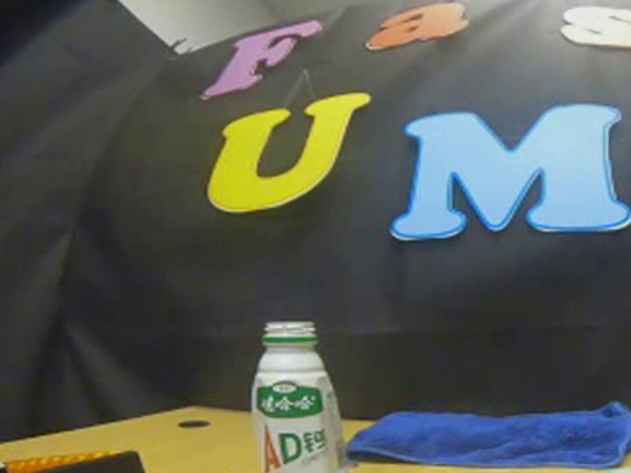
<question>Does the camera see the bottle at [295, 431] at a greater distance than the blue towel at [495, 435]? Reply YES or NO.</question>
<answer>NO</answer>
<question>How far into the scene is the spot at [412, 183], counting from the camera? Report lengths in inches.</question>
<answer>29.8 in</answer>
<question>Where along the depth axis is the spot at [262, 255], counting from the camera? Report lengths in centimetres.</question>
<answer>85.0 cm</answer>
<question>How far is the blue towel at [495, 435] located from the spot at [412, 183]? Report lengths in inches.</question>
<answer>18.0 in</answer>
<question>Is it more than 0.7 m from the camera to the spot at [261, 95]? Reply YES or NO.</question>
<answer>YES</answer>
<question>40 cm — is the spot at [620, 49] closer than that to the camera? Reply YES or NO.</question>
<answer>NO</answer>
